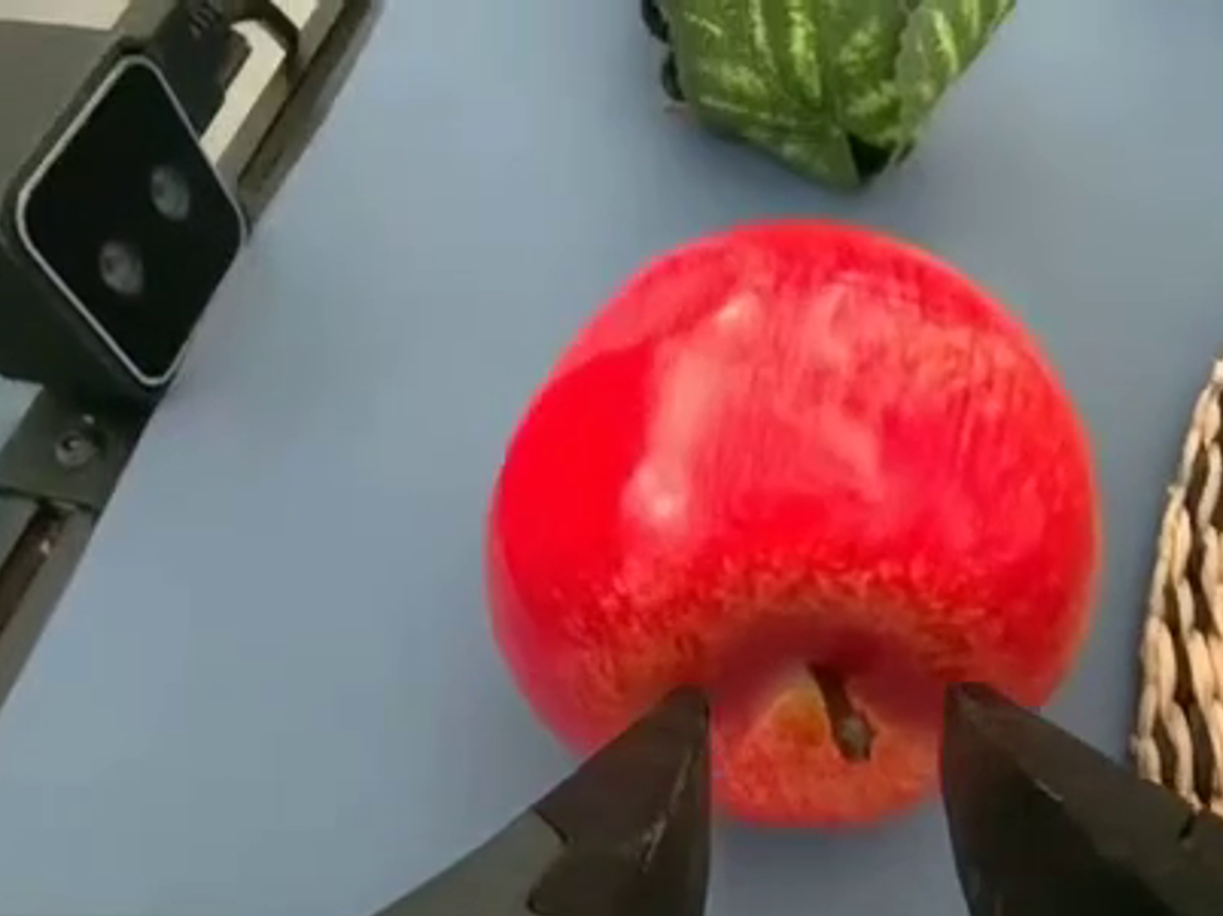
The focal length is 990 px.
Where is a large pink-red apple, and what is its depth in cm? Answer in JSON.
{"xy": [795, 531], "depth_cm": 10.3}
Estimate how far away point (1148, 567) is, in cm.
18.4
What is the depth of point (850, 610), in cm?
10.7
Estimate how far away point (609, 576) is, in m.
0.11
